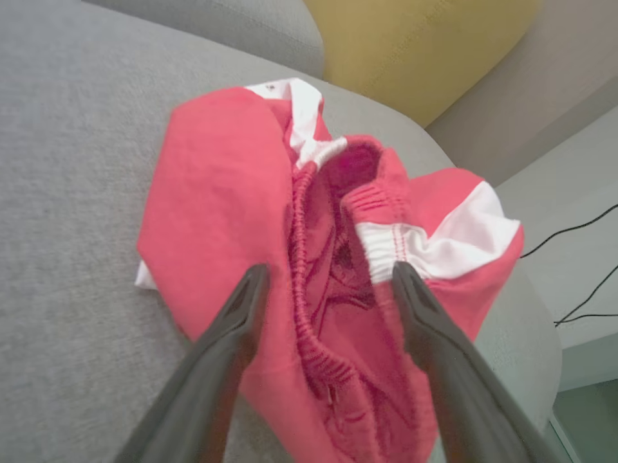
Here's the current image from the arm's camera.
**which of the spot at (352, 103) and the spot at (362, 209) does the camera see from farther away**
spot at (352, 103)

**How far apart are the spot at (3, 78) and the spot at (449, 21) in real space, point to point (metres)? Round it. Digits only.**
0.62

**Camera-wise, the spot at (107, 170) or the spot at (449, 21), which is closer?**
spot at (107, 170)

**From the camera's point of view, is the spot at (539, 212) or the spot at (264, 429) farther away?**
spot at (539, 212)

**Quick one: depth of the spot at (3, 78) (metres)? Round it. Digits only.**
0.15

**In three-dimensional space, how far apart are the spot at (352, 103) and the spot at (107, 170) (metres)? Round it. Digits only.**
0.37

